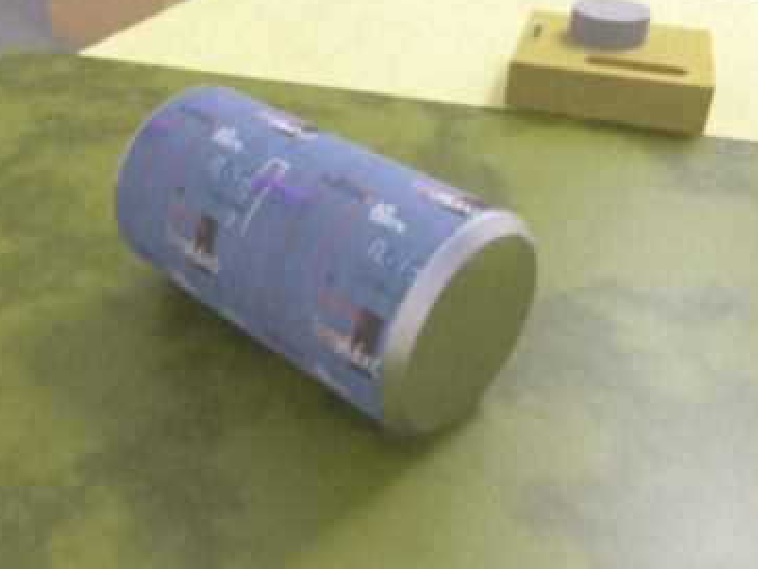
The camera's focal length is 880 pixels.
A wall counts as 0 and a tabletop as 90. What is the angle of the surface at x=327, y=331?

~10°

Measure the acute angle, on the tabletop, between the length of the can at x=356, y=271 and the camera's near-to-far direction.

~50°

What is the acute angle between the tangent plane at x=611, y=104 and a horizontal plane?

~90°

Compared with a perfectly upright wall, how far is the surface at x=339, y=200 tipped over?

~67°

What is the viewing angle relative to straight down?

~55°

